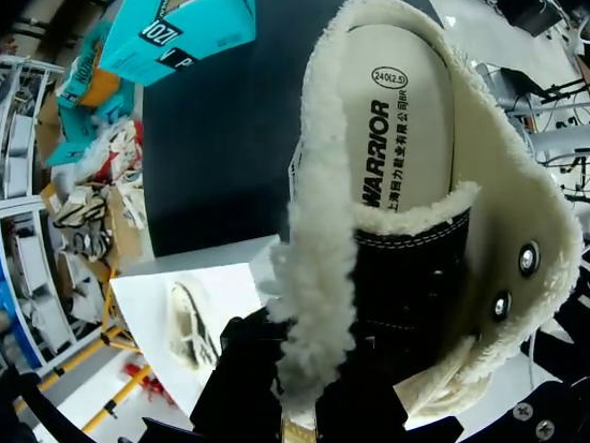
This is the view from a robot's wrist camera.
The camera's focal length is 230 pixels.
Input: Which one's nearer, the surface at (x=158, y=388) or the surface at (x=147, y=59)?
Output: surface at (x=147, y=59)
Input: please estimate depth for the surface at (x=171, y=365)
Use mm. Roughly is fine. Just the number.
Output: 367
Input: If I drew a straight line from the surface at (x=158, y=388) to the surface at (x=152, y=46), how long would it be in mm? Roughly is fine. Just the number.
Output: 1815
